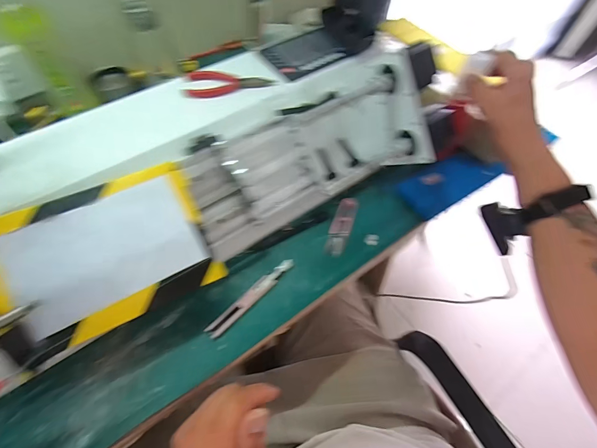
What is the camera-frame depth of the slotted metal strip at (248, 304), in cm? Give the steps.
Opposite edges: (209, 335), (292, 259)
True size across the line of sight ≈ 14.9 cm
Size in pixels = sqrt((292 - 209)^2 + (335 - 259)^2) = 113 px
Focal length ≈ 320 px
Depth = focal length * true size / size in pixels = 320 * 14.9 / 113 = 42.2 cm
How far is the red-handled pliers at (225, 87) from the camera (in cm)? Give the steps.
Opposite edges: (186, 77), (274, 83)
True size across the line of sight ≈ 12.6 cm
Size in pixels = sqrt((274 - 186)^2 + (83 - 77)^2) = 88 px
Depth = focal length * true size / size in pixels = 320 * 12.6 / 88 = 45.8 cm
